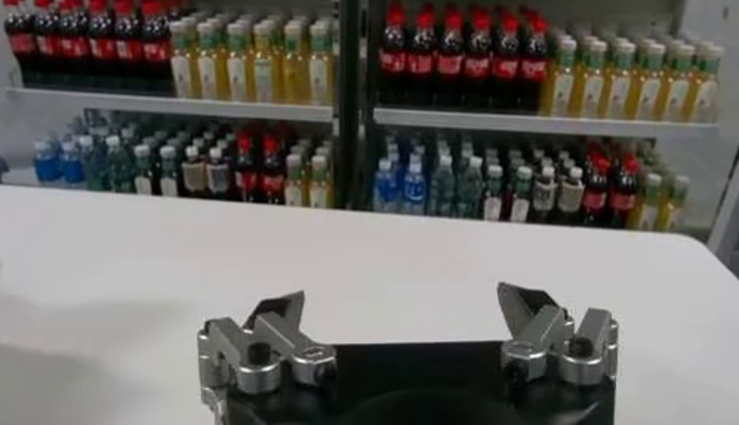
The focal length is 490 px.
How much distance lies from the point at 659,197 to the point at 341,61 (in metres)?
0.907

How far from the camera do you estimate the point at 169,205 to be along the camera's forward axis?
1.892 feet

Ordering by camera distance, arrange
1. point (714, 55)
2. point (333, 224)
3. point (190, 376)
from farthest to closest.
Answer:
point (714, 55)
point (333, 224)
point (190, 376)

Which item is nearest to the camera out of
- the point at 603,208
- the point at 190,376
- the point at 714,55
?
the point at 190,376

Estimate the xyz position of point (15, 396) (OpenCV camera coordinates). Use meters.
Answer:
(-0.234, 0.121, 0.339)

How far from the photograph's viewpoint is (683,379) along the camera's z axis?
0.361m

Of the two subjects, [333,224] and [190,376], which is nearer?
[190,376]

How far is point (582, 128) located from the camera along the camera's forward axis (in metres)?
1.210

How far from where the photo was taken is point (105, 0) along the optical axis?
1303 mm

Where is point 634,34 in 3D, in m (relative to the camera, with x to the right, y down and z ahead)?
(0.767, -0.513, 1.359)

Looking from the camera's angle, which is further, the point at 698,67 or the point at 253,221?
the point at 698,67

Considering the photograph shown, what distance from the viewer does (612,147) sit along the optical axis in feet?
4.515

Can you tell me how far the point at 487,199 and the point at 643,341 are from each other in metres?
0.945

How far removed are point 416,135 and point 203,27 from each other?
66.5cm

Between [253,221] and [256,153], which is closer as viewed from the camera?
[253,221]

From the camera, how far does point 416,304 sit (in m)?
0.433

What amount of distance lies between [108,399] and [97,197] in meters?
0.323

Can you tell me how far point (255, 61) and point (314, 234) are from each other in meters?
0.871

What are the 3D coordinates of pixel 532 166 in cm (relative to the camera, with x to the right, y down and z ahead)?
(45.5, -12.8, 134.6)

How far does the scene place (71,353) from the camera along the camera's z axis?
14.71 inches

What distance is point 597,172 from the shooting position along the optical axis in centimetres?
127.0

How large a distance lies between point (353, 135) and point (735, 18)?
994mm

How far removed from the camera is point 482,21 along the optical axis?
3.919 feet
